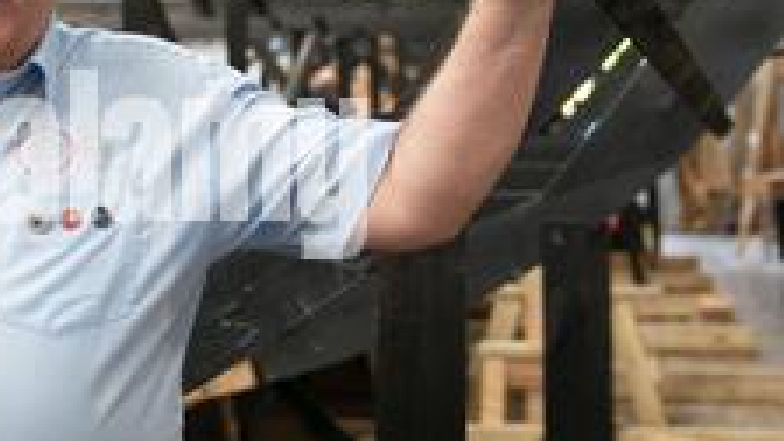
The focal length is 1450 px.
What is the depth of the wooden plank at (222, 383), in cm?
327.0
